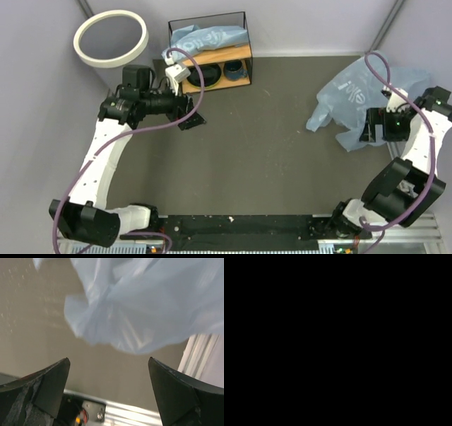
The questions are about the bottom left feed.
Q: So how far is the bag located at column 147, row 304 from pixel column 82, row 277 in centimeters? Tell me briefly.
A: Somewhere around 13.4 cm.
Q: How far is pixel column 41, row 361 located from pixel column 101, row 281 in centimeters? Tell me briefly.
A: About 25.3 cm, straight-line.
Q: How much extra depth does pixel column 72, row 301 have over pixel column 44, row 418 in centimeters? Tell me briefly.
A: Something like 18.7 cm.
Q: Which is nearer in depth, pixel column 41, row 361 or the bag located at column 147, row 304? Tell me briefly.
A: The bag located at column 147, row 304, I think.
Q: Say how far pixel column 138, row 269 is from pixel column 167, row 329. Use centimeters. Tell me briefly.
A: Around 12.3 cm, point to point.
